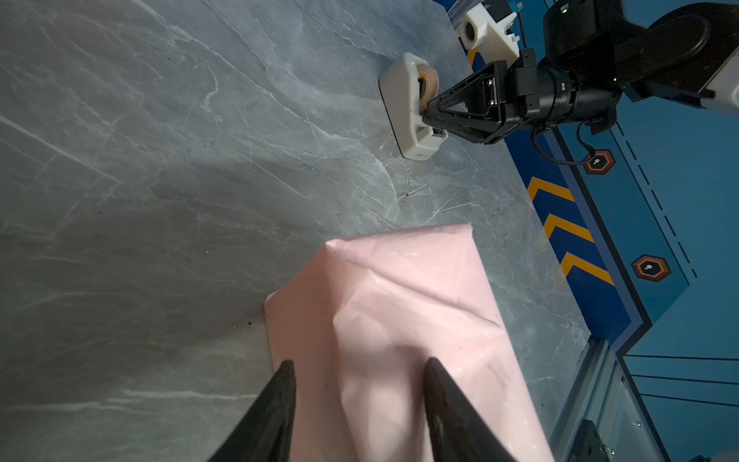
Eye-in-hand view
(1) Find the distance between point (527,196) and point (248,439).
[1] 59.2cm [2] 114.4cm
Solution: [1]
(2) Find the distance between point (416,198) and point (418,149).
[1] 9.5cm [2] 5.7cm
Solution: [2]
(3) Find the distance between point (183,156) and point (601,126).
[1] 43.7cm [2] 20.4cm
Solution: [1]
(4) Let me know whether point (117,374) is farther from the camera than 25cm.
[1] No [2] Yes
Solution: [1]
